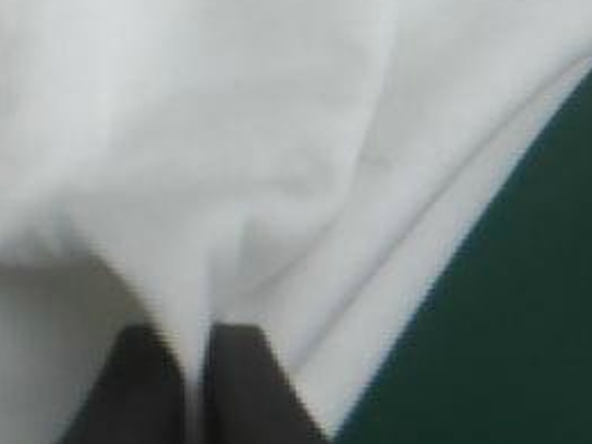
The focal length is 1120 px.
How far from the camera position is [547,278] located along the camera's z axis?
0.220m

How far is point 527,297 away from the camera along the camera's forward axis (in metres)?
0.220

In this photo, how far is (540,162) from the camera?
0.213 metres

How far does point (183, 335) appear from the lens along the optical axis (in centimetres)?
11.1

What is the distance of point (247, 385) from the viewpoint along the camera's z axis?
102mm

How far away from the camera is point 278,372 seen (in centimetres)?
10.6

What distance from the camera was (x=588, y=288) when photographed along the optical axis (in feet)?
0.731

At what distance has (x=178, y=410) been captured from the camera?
0.337 ft
